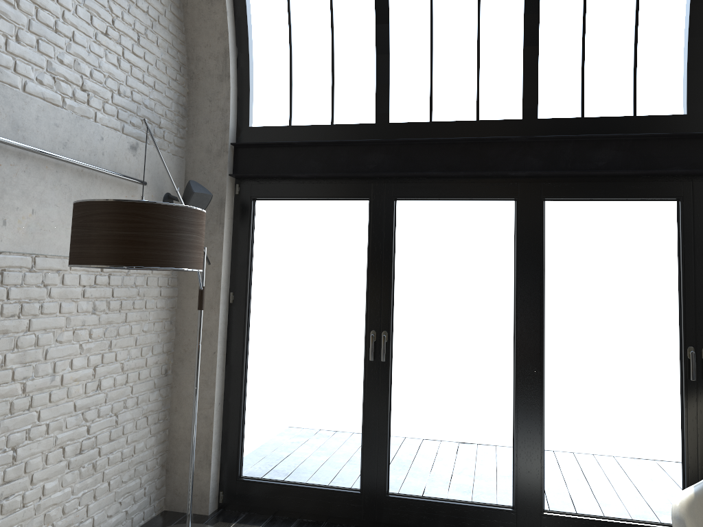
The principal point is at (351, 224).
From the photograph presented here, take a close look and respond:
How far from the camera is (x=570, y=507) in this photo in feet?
15.1

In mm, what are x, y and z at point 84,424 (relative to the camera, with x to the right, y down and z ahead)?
(-1511, 1133, 3433)

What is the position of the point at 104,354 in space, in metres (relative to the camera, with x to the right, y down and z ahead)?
(-1.47, 0.77, 3.60)

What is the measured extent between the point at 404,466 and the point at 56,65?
171 inches

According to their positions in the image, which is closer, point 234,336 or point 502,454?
point 234,336

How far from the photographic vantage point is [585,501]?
4.74 m

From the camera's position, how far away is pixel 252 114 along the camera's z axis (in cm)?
463

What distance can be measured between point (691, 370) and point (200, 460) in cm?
327

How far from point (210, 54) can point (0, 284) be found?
7.66ft

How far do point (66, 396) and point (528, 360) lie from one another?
2.78m

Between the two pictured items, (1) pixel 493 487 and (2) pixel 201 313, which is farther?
(1) pixel 493 487

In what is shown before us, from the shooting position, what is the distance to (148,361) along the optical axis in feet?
13.3

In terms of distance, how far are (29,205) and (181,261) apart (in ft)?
3.43

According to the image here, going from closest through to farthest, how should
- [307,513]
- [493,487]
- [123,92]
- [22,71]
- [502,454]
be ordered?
[22,71] < [123,92] < [307,513] < [493,487] < [502,454]

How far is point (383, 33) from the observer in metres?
4.31

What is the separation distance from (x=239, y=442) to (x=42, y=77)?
274 cm

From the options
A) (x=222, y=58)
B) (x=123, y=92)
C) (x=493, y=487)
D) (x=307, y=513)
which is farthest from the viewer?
(x=493, y=487)

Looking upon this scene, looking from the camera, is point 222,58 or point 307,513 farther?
point 222,58

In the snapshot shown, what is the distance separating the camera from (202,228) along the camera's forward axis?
2.68 meters

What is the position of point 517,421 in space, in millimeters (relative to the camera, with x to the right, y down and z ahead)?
(1079, 1282, 3939)

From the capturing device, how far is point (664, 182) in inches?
153

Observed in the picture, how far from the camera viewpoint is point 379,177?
170 inches

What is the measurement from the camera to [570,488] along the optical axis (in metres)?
5.04
